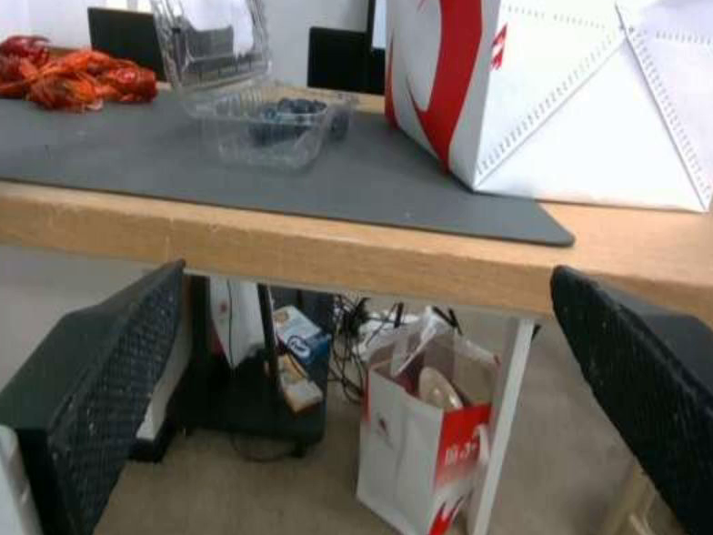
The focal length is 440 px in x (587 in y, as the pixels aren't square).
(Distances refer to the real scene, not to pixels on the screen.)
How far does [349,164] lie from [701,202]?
0.911 feet

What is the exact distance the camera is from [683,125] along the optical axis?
34.1 centimetres

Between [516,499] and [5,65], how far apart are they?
4.126ft

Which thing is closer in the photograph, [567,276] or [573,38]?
[567,276]

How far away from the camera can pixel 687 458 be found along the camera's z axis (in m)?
0.082

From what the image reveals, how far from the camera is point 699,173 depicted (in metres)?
0.354

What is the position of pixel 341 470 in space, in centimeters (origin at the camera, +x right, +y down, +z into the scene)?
(-4.2, 41.4, 120.6)

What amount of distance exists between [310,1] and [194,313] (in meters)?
2.080

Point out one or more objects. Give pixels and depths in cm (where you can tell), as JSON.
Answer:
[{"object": "container", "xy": [272, 121]}, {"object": "lid", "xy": [208, 17]}, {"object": "bag", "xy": [564, 64], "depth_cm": 31.4}]

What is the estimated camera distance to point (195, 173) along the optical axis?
29.9cm

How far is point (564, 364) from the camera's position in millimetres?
1754

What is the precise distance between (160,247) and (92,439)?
0.182 m

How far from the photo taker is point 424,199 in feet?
0.997

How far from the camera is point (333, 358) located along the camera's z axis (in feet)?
4.998

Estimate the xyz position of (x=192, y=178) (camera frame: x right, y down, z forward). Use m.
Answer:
(-0.109, -0.044, 0.287)

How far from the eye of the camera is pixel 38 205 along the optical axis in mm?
233

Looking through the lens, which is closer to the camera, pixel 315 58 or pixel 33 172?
pixel 33 172

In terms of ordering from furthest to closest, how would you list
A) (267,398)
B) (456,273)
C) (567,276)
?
(267,398)
(456,273)
(567,276)
